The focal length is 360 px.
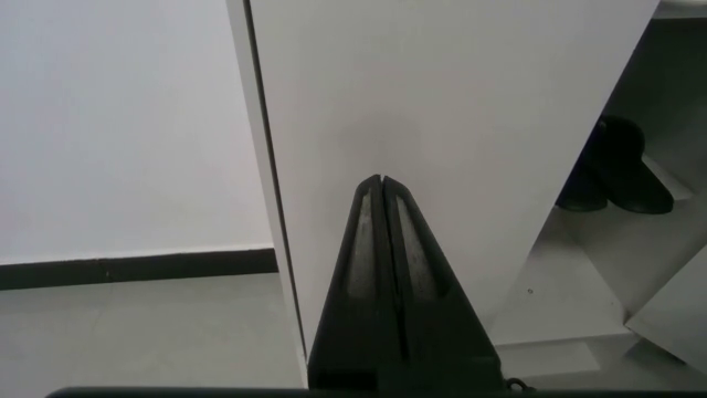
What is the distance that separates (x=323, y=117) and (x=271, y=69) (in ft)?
0.146

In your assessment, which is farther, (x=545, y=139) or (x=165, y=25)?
(x=165, y=25)

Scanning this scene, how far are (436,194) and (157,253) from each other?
25.32 inches

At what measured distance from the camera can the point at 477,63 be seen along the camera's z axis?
229mm

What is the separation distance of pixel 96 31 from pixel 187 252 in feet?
1.377

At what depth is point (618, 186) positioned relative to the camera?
0.436 metres

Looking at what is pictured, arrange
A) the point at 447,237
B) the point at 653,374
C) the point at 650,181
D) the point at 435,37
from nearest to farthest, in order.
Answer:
the point at 435,37 → the point at 447,237 → the point at 650,181 → the point at 653,374

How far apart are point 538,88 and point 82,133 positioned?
0.623 metres

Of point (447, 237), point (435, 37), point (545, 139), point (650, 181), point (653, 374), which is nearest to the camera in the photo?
point (435, 37)

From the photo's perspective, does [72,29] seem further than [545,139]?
Yes

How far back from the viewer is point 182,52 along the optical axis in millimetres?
487

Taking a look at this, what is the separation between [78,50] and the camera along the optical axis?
47.7 centimetres

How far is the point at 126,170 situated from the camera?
0.603 metres

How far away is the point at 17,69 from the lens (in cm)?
48.8

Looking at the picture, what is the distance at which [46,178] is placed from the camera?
1.974ft

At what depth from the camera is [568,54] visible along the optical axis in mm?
233

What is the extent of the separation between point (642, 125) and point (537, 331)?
13.35 inches

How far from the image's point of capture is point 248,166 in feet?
2.015

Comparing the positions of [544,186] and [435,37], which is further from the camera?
[544,186]

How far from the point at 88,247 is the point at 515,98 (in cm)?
79.4

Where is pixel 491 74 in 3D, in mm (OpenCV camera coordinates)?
(91, -84, 236)

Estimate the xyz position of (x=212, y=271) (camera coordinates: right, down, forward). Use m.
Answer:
(-0.293, 0.144, 0.766)

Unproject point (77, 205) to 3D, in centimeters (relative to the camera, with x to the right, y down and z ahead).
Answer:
(-48.6, 0.3, 64.2)
